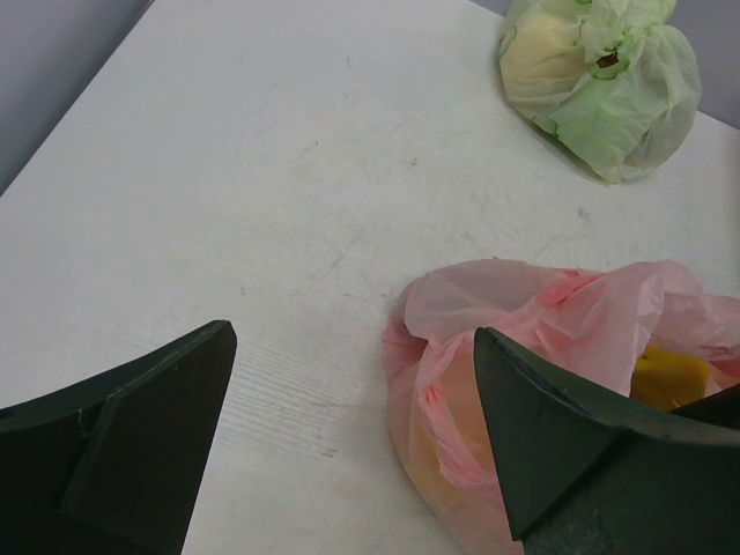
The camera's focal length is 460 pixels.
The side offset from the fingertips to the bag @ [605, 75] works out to 23.4 cm right.
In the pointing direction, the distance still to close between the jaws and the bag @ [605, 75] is 36.2 cm.
